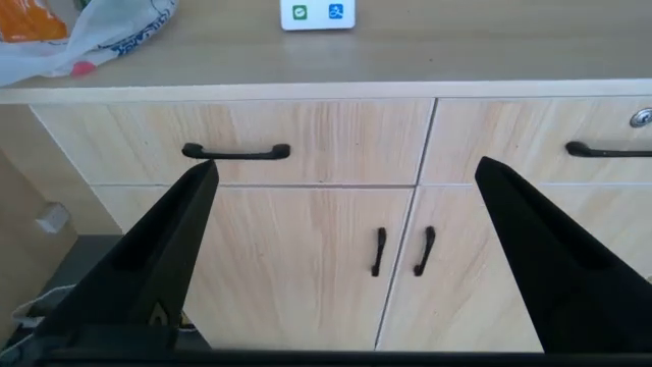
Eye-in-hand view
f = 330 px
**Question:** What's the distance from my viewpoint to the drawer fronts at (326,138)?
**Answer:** about 421 mm

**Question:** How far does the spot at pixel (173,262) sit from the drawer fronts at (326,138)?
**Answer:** about 348 mm

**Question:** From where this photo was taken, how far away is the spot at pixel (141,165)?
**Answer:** about 458 mm

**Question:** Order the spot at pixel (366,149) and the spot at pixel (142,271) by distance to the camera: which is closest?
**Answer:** the spot at pixel (142,271)

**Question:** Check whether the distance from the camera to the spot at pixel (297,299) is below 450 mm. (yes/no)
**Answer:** no

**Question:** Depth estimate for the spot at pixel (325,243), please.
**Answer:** about 616 mm

